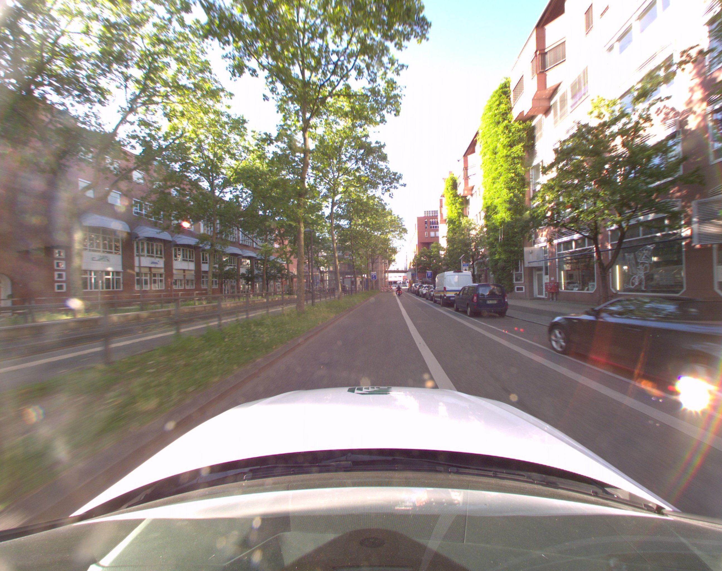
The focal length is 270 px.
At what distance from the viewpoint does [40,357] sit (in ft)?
15.7

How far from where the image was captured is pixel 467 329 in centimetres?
914

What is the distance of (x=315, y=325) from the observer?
377 inches

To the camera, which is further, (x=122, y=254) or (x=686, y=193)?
(x=122, y=254)

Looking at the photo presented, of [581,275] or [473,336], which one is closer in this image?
[473,336]

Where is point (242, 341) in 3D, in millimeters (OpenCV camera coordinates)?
(-2844, 1300, 6231)

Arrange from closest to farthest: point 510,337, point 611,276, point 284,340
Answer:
point 284,340
point 510,337
point 611,276

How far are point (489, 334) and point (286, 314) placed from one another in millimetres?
7445

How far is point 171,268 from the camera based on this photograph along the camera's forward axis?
36796 mm

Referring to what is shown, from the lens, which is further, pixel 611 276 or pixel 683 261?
pixel 611 276

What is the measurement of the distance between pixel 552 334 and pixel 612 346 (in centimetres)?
160

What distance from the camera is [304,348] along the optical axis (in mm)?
6538

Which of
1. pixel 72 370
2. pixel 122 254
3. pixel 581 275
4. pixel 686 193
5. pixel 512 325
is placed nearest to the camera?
pixel 72 370

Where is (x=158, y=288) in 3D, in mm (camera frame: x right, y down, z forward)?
(-26638, 613, 34592)

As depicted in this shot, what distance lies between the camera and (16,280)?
70.7ft

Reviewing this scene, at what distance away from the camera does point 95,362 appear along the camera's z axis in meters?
4.34

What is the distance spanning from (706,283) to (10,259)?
43.1m

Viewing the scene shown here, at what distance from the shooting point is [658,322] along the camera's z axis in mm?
3889

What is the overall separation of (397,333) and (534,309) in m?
10.2

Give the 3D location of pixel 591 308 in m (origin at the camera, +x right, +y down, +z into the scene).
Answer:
(4.27, 0.45, 5.11)

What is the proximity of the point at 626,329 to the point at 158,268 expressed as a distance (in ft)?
142

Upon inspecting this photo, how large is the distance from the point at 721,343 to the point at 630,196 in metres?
9.23

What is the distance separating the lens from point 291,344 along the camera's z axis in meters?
6.54
